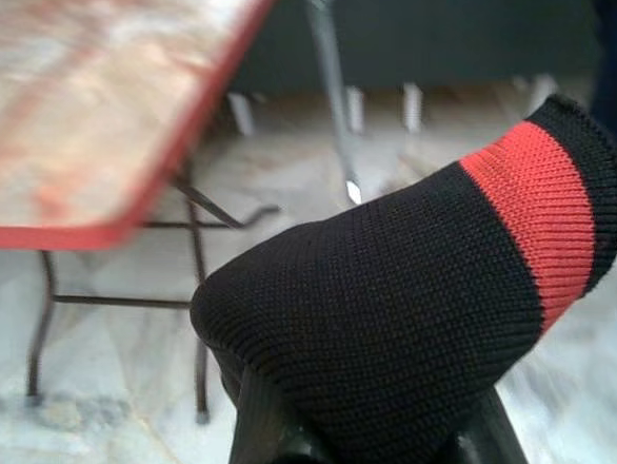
The Euclidean distance from the surface at (406, 263) to the surface at (590, 124) measures 4.0 cm.
The segment joining the surface at (433, 213) and the surface at (481, 257) has a length of 1.1 cm.
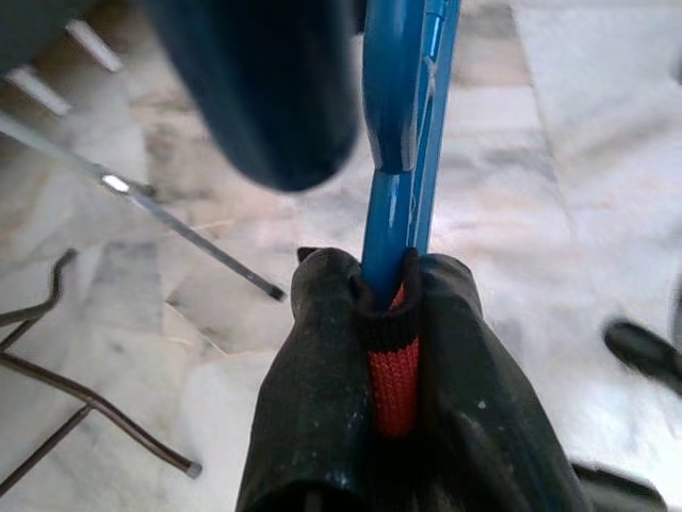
The Euclidean distance from the surface at (388, 434) to the surface at (182, 323) measures 95.4 cm.
The segment joining the surface at (597, 299) and the surface at (168, 474) has a length of 88.0 cm.
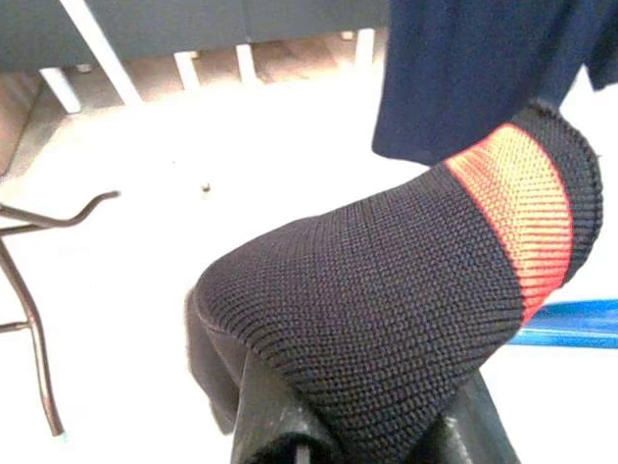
The Euclidean distance from the surface at (342, 306) to the black garment at pixel (389, 290) measures 0.8 cm.
The segment joining the surface at (309, 351) and the surface at (241, 210) has a length of 101.1 cm.
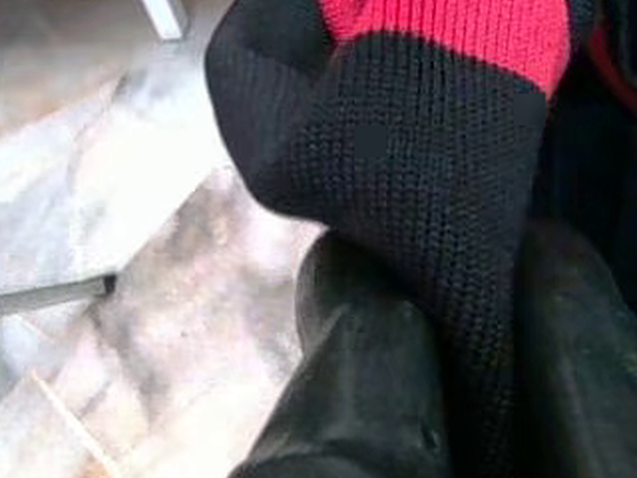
The Euclidean distance from the black garment at pixel (423, 82) to the surface at (552, 28) measures 1.7 cm.
The segment joining the surface at (466, 249) and the surface at (180, 54) has a length of 114.7 cm.
